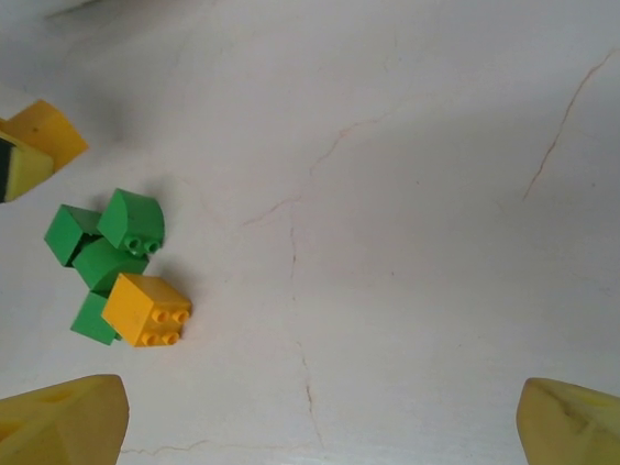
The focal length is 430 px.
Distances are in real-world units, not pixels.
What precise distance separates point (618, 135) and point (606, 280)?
6.1cm

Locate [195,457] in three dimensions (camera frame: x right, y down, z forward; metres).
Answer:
(-0.070, 0.137, 0.259)

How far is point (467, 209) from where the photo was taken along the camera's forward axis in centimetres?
20.4

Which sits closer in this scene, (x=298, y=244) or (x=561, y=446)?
(x=561, y=446)

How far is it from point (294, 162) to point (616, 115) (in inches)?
6.30

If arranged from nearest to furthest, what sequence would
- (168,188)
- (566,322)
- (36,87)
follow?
(566,322), (168,188), (36,87)

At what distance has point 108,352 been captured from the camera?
12.37 inches

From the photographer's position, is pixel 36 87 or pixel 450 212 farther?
pixel 36 87

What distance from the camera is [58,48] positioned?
42.7 centimetres

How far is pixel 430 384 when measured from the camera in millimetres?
198

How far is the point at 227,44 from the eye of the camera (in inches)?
12.08

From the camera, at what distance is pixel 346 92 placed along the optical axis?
249 mm

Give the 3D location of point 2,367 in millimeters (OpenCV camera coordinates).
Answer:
(-273, 120, 382)

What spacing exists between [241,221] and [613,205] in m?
0.194

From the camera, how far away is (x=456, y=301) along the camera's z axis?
0.199 meters

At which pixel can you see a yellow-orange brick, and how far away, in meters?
(146,309), 0.256 meters

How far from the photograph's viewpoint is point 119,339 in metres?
0.301

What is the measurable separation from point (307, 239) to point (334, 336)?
0.186ft
